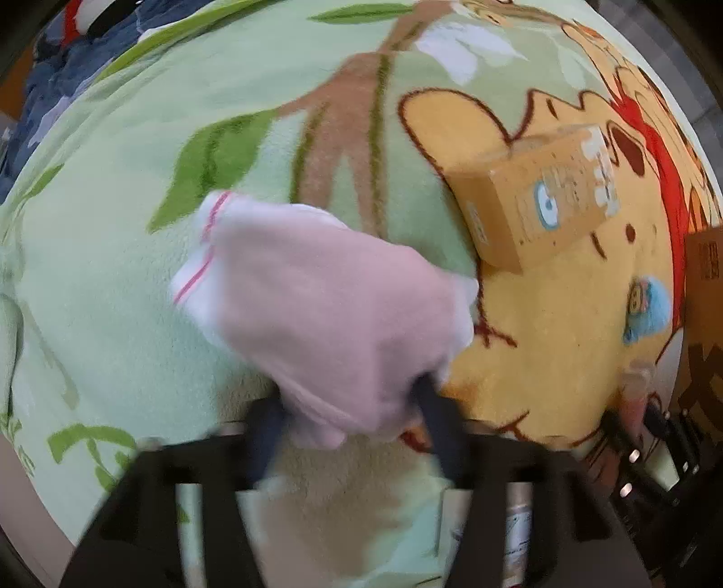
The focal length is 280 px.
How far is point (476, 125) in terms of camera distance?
12.2 centimetres

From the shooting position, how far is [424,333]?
0.098 metres

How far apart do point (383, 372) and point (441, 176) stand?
0.096m

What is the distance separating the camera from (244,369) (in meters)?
0.126

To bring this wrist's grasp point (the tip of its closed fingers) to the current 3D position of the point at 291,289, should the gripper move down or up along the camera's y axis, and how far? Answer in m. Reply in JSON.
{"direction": "up", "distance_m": 0.039}

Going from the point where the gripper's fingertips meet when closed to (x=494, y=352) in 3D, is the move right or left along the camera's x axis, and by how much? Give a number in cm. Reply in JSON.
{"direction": "right", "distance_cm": 6.9}

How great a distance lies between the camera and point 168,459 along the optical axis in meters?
0.060

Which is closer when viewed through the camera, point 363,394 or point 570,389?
point 363,394

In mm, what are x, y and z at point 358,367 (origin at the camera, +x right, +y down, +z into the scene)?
(1, 22, 96)

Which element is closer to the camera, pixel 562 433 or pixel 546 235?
pixel 546 235

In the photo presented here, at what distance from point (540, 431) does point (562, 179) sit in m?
0.136

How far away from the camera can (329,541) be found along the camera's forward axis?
12.6 centimetres

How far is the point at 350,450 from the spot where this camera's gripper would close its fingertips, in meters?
0.038

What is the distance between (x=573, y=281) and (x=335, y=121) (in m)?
0.156

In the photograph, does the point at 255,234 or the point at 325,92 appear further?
the point at 325,92

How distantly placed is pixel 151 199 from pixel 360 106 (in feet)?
0.444

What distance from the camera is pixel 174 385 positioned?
12.9cm

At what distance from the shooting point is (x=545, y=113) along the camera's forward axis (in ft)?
0.402

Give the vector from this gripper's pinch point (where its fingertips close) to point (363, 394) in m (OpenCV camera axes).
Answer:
(0.003, -0.002, -0.032)

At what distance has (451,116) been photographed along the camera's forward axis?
12.2 centimetres

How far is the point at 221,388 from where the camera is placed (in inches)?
5.04

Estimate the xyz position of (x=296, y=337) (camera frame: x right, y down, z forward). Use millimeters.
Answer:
(-20, 12, 93)

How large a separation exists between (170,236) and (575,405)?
0.261 meters

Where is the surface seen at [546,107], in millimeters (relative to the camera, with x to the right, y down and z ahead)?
(134, -137, 123)

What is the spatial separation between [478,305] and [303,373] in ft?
0.282
